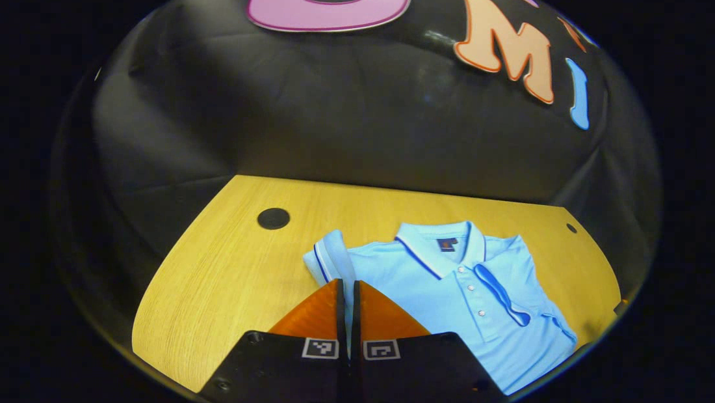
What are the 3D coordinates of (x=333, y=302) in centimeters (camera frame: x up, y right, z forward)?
(-6.7, -1.4, 10.9)

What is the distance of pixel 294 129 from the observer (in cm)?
33.5

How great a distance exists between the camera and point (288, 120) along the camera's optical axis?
322mm

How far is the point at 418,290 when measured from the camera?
23.2 centimetres

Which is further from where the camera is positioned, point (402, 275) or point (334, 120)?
point (334, 120)

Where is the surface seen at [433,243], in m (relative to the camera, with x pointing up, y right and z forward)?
(-0.076, 0.121, 0.310)

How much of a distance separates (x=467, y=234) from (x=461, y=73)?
328 millimetres

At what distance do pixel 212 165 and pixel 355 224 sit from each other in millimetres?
327

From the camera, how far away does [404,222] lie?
1.087 ft

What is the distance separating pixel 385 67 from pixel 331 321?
0.367m

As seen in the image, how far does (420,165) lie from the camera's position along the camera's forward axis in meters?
0.393

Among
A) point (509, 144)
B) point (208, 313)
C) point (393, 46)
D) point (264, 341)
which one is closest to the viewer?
point (264, 341)

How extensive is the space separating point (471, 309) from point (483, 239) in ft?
0.516

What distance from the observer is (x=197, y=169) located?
0.343 m

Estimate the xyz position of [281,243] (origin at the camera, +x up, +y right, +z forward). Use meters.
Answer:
(-0.068, -0.107, 0.274)

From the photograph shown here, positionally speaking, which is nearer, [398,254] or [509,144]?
[398,254]

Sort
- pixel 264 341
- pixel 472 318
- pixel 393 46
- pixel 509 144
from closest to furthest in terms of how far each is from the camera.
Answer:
pixel 264 341, pixel 472 318, pixel 393 46, pixel 509 144

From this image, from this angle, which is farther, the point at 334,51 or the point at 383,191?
the point at 383,191

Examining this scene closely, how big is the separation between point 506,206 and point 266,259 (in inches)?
21.59

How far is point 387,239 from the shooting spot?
31.3 cm

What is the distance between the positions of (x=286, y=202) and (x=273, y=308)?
0.218 meters

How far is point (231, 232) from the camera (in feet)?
0.893

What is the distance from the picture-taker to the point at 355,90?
0.968 feet
